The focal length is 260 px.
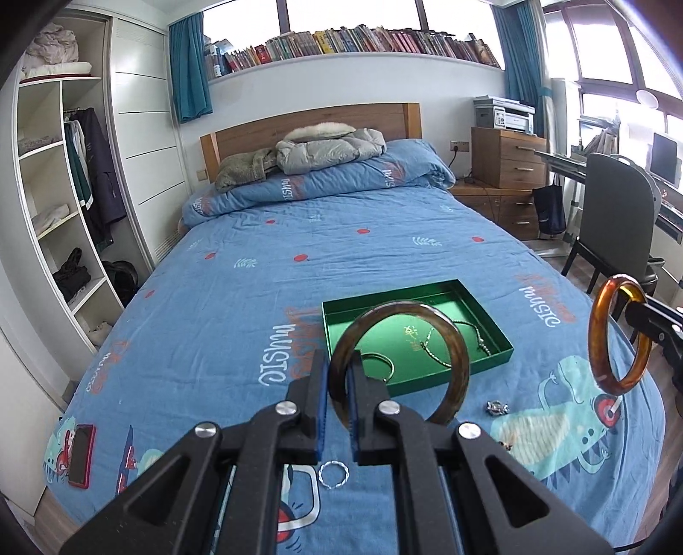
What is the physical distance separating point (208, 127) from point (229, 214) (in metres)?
0.863

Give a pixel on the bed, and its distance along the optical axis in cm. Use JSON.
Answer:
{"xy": [342, 256], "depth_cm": 74.3}

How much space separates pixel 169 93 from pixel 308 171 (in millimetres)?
1408

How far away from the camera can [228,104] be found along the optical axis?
141.7 cm

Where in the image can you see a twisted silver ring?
(334, 475)

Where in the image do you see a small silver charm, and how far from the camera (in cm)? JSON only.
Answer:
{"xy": [496, 407], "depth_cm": 30.1}

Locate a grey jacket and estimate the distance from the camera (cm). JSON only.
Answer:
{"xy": [329, 147], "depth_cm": 124.3}

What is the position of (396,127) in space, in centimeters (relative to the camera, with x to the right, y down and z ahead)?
(40.8, -111.7, 154.7)

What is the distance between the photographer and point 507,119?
1277 millimetres

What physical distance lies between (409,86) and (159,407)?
2143 mm

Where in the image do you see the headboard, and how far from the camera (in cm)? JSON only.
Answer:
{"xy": [306, 120], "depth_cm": 150.2}

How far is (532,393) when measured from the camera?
306 millimetres

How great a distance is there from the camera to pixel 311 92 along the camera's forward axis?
143.2 centimetres

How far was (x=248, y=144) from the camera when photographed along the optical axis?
1.561 m

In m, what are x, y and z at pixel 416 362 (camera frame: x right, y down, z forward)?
(0.128, 0.123, 0.404)

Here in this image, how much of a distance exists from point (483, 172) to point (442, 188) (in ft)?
2.058

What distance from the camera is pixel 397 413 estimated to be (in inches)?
2.98

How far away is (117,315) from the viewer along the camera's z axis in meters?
1.047

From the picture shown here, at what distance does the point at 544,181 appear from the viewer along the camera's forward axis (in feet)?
4.674

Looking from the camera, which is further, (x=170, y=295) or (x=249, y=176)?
(x=249, y=176)

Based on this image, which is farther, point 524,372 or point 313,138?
point 313,138

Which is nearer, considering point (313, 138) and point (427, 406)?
point (427, 406)

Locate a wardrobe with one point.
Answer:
[56, 214]
